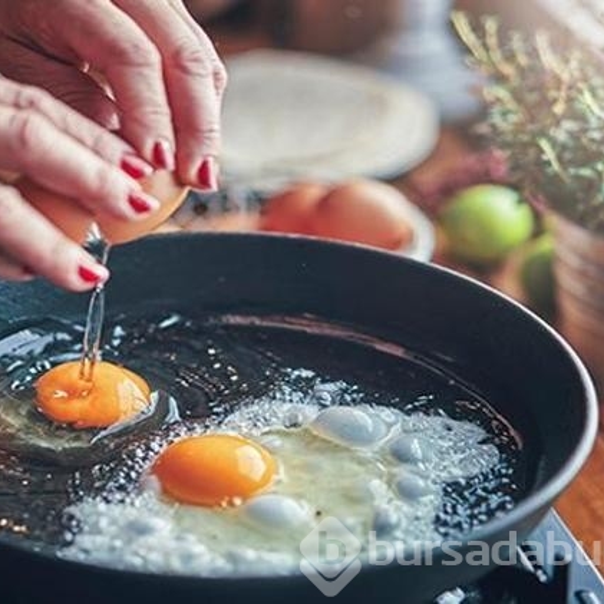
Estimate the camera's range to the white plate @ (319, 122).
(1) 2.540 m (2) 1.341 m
2
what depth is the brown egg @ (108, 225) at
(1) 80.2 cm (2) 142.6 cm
1
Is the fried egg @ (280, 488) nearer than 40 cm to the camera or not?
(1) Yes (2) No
2
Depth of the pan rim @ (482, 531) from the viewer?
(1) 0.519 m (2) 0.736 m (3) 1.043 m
2
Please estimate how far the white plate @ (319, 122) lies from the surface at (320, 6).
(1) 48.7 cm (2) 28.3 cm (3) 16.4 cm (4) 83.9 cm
3
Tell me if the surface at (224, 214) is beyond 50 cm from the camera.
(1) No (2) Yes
2
